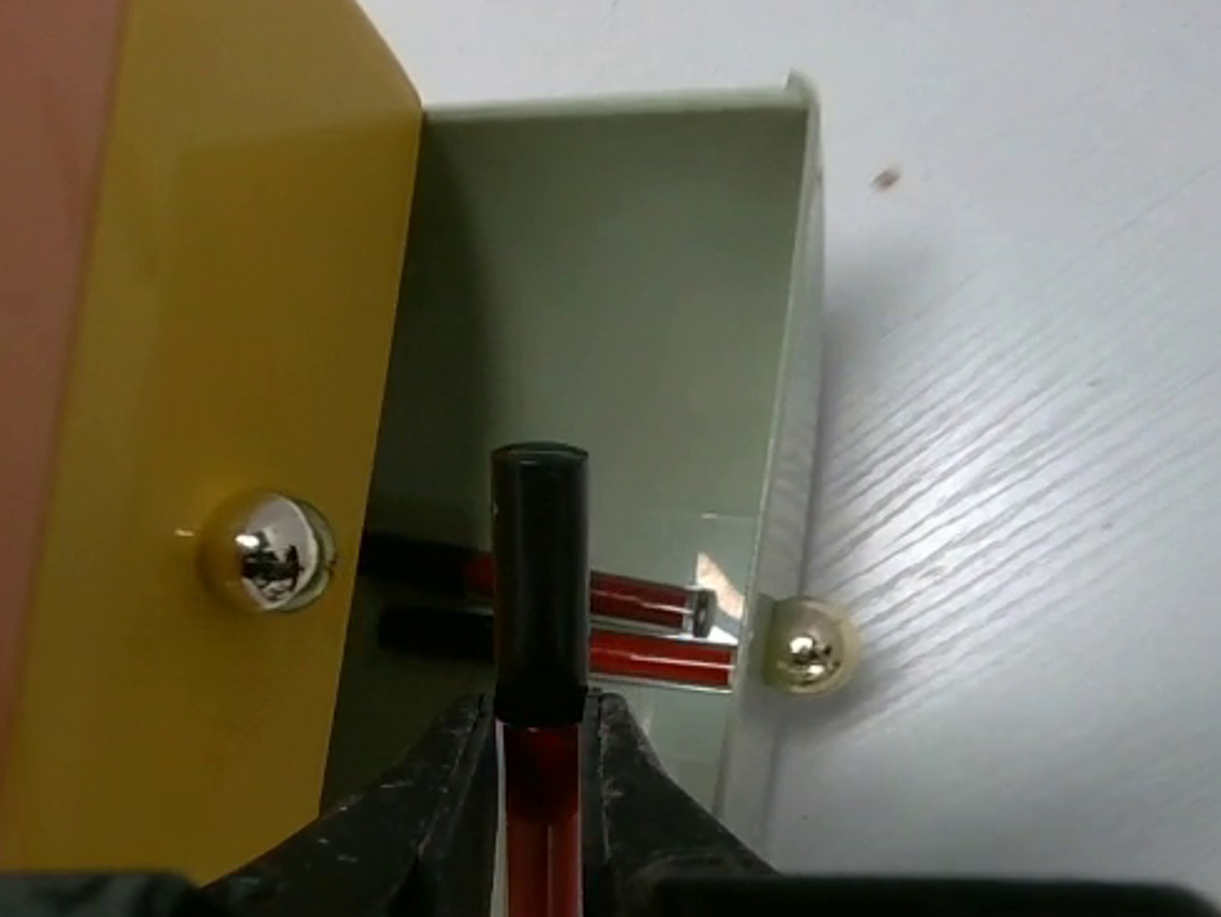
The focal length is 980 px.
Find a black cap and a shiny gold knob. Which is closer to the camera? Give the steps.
Black cap: pixel (539, 477), depth ≈ 12.7 cm
Shiny gold knob: pixel (811, 656), depth ≈ 21.1 cm
Compare the depths: 12.7 < 21.1
Closer to the camera: black cap
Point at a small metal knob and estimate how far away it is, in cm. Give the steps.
Pixel: (267, 551)
Opposite edges: (200, 551), (335, 551)
Size in pixels = 335 - 200 = 135 px
True size ≈ 2.2 cm
Depth = focal length * true size / size in pixels = 980 * 2.2 / 135 = 16.0 cm
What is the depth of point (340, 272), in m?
0.19
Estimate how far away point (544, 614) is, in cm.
13.2
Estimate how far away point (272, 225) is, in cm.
17.3
